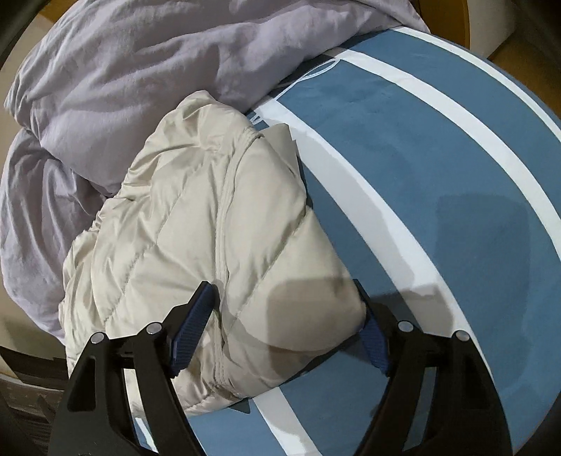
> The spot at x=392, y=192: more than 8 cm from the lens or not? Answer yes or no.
Yes.
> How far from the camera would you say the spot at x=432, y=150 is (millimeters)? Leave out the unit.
127
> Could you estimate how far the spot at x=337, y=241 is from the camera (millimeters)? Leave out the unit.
142
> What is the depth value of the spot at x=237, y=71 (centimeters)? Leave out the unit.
17.9
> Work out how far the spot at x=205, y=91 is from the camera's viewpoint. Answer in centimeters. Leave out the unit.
17.7
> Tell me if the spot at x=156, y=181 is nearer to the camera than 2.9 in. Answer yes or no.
No.
